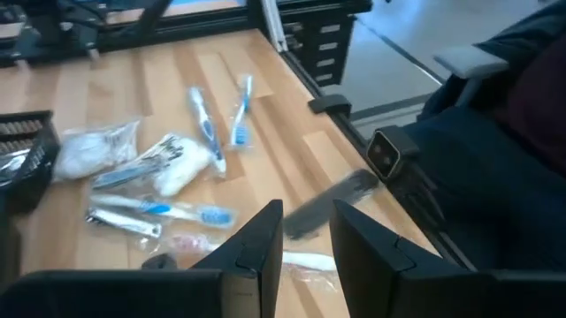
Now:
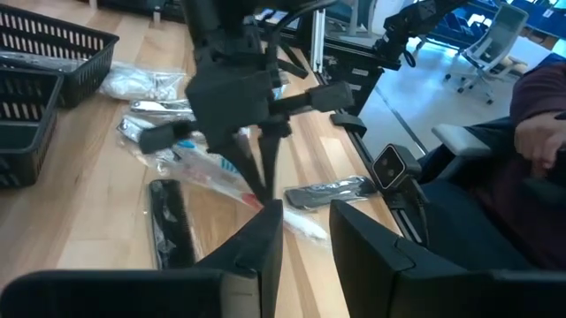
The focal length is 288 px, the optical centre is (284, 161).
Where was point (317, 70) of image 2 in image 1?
[282, 49]
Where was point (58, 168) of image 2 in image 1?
hidden
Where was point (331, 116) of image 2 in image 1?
[309, 103]
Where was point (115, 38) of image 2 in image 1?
[49, 113]
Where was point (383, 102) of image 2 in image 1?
[369, 31]
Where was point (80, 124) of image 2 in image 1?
[47, 224]
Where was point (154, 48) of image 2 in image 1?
[102, 94]
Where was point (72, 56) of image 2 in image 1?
[16, 147]
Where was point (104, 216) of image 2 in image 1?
out of view
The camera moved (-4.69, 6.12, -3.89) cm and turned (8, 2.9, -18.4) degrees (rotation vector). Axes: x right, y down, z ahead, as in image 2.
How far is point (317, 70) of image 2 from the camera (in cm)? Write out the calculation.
Same point in image 1: (282, 49)
Lens distortion: small
Corrected for the turn = (282, 49) rotated by (-8, -2.9, 18.4) degrees = (296, 95)
Parallax in y = 95 - 70 = 25 px
Pixels from centre = 95 - 161 = -66 px
Depth = (focal length * move down - pixels from centre * move ahead) / parallax = (288 * 6.12 - (-66) * (-3.89)) / 25 = (1762.56 - 256.74) / 25 = 1505.82 / 25 = 60.2 cm
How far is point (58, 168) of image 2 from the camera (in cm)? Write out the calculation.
Same point in image 1: hidden, so can't triangulate
Estimated depth: about 26.1 cm
